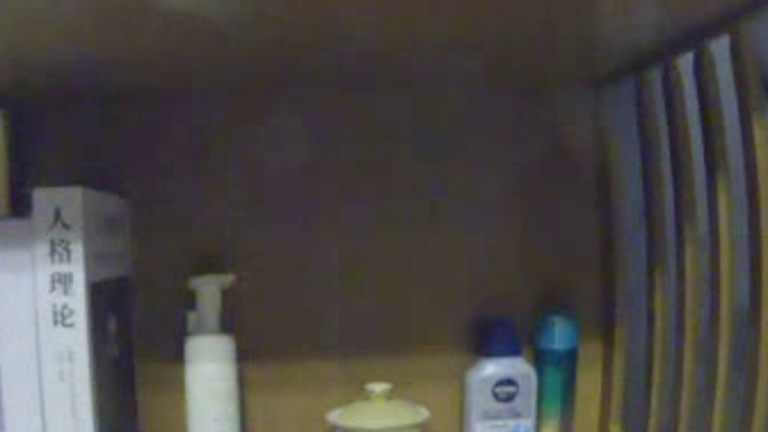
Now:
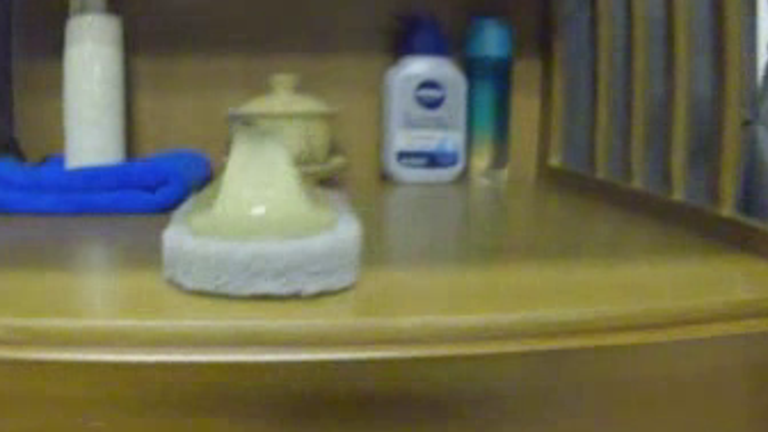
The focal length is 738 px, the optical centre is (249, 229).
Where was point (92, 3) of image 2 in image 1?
[208, 322]
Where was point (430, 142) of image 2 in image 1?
[505, 429]
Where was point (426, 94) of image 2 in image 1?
[501, 390]
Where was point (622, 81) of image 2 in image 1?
[673, 374]
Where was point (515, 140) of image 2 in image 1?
[579, 413]
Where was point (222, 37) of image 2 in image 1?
[321, 338]
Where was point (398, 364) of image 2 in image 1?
out of view
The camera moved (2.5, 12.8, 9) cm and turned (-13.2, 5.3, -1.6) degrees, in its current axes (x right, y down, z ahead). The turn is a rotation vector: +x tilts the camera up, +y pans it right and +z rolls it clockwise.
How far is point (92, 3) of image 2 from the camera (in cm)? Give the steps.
Same point in image 1: (208, 322)
Lens distortion: too large to triangulate
Depth by eye ≈ 51.1 cm
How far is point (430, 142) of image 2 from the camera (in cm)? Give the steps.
Same point in image 1: (505, 429)
Lens distortion: too large to triangulate
Depth by eye ≈ 52.2 cm
